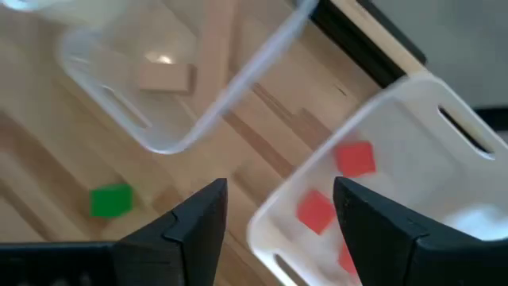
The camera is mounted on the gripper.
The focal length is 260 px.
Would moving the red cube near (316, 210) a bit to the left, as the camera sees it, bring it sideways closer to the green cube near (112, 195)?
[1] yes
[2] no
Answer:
[1] yes
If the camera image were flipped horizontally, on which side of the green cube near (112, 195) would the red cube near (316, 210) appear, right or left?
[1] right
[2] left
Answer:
[2] left
